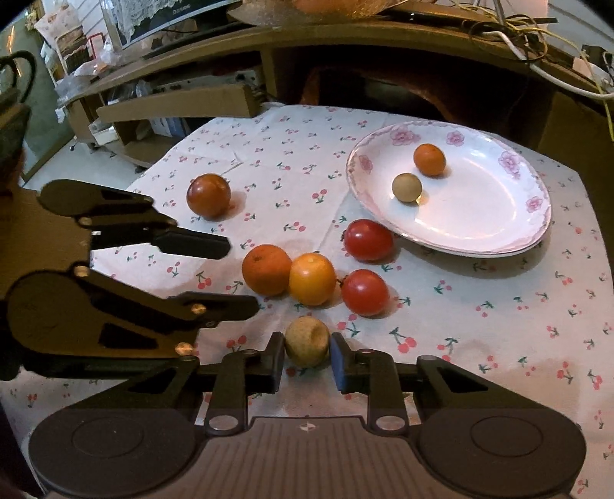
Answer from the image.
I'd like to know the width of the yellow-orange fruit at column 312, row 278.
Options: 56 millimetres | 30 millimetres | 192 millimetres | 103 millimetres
30 millimetres
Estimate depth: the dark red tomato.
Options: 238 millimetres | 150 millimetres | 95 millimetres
238 millimetres
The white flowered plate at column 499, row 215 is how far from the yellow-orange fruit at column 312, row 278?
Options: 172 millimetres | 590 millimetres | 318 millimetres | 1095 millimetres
172 millimetres
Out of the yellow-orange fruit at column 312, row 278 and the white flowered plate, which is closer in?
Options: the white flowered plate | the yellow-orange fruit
the yellow-orange fruit
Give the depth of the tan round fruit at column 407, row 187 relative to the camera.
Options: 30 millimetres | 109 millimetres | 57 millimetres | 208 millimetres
208 millimetres
